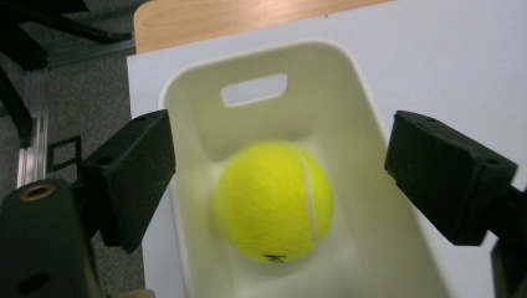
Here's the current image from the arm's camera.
Before the grasp: does the yellow tennis ball seen at (274, 201) fit within a 10 centimetres grip aperture? (yes/no) Answer: Yes
Compute the norm of the vector from the white bin seen at (261, 52) to the yellow tennis ball seen at (274, 201). Round it. Spell it out. Answer: Eight centimetres
